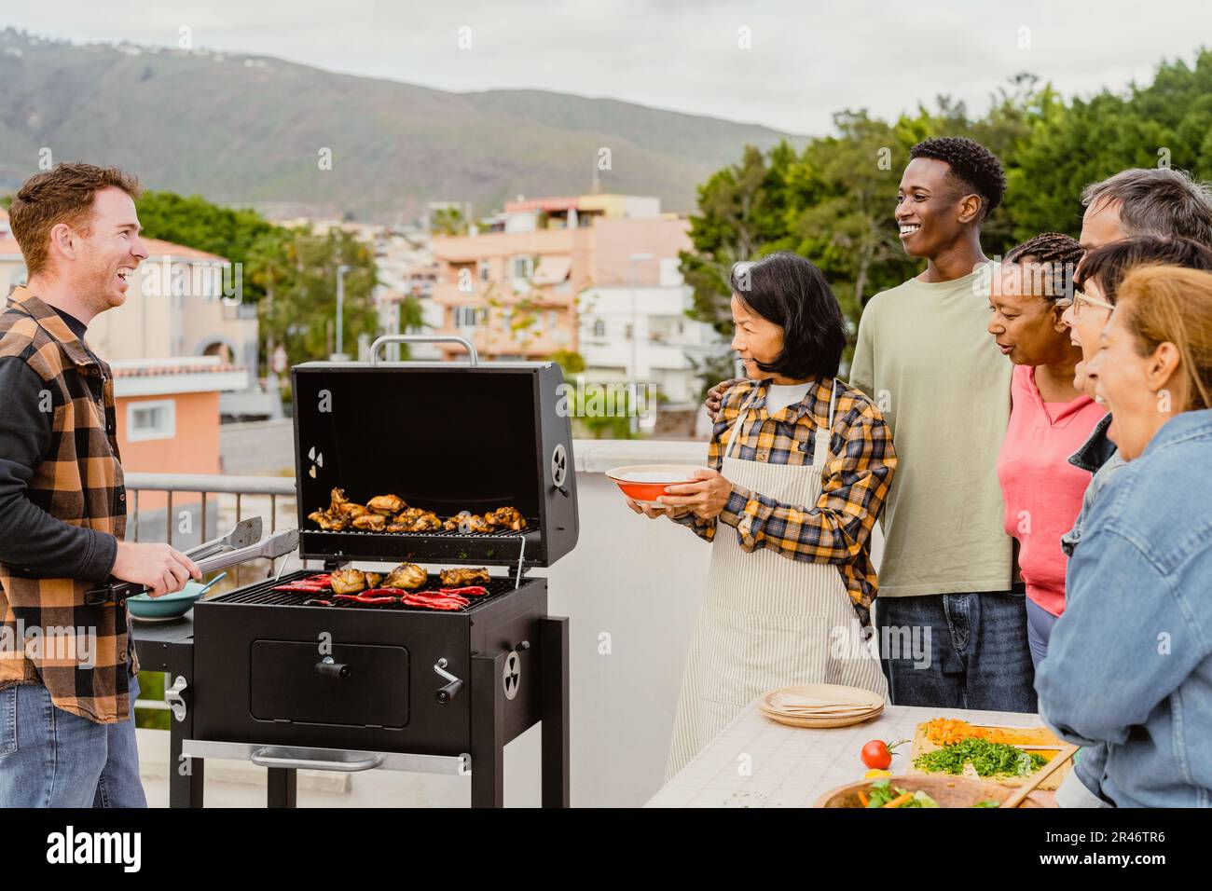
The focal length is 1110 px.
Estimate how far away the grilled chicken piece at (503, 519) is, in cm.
284.0
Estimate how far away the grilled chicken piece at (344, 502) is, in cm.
290.8
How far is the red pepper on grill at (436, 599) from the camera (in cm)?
256.8
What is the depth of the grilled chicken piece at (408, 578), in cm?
270.7
